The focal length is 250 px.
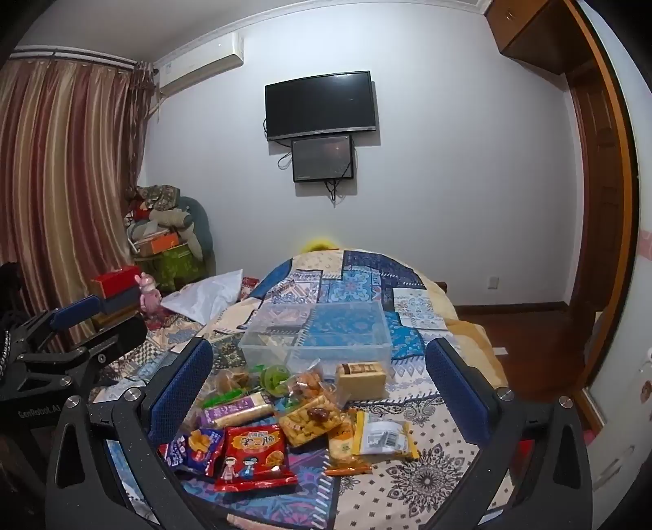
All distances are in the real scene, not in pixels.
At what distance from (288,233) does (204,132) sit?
3.600 ft

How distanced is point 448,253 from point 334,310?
4.374ft

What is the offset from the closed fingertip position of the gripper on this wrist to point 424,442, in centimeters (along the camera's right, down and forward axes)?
(13.5, 18.3, 11.8)

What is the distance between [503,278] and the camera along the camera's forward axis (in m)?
1.490

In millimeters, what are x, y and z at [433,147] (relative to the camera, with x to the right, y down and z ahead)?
(730, -784, 1344)

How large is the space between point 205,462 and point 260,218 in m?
1.688

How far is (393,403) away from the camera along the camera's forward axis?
0.336 m

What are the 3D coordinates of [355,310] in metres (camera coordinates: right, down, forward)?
(0.077, 0.084, 0.526)

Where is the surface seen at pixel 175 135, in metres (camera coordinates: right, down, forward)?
(-1.235, -1.168, 1.690)

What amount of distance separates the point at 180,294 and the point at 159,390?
1.304 metres

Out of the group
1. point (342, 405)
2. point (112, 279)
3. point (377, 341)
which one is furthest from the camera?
point (112, 279)

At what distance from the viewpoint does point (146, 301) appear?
1034mm

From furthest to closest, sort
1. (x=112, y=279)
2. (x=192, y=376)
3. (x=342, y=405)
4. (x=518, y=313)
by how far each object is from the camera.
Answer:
(x=518, y=313), (x=112, y=279), (x=342, y=405), (x=192, y=376)

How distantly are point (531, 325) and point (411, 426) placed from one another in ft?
5.946

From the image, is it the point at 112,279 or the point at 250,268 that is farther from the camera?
the point at 250,268

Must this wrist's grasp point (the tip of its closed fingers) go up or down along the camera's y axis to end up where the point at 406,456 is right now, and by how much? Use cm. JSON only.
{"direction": "down", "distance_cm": 18.5}

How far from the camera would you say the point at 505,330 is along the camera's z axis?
136.9 cm

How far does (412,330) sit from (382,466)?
326mm

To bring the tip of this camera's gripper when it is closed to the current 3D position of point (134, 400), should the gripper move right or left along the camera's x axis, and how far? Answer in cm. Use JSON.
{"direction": "left", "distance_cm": 6.3}

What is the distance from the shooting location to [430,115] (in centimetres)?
127.5

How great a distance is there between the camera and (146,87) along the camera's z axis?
145.4 centimetres

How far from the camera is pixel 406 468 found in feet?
0.718

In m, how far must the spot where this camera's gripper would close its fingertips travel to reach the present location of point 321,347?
0.265

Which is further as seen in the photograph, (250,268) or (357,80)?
(250,268)

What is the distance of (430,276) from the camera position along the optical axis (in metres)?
1.624

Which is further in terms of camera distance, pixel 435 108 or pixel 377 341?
pixel 435 108

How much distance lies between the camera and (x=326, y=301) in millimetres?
763
